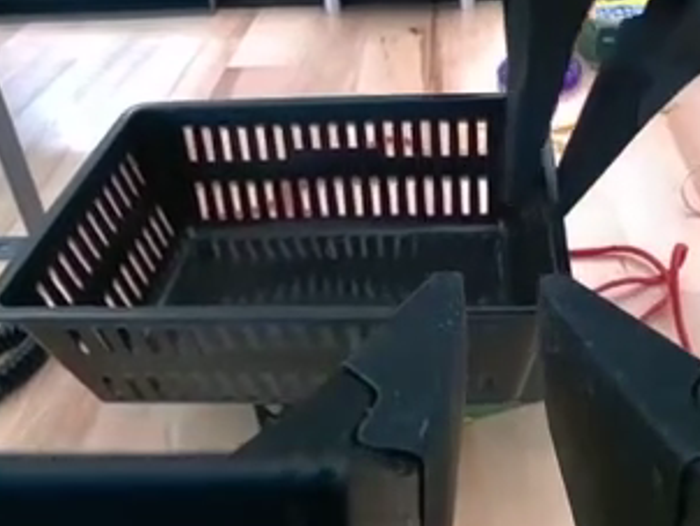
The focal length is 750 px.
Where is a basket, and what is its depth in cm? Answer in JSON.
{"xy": [256, 221], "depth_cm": 30.2}
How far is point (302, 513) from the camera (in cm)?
3.5
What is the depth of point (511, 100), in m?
0.224
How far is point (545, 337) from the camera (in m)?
0.098
